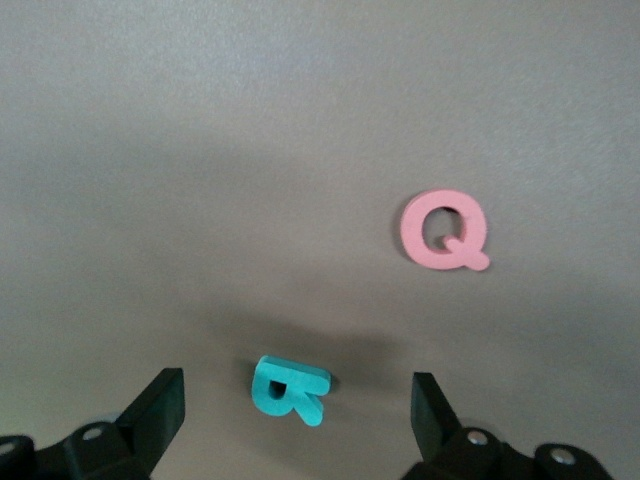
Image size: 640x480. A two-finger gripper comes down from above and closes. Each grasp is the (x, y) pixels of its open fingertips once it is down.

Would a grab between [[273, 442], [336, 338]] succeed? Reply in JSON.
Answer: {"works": true}

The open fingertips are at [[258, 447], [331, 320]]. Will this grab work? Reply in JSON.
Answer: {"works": true}

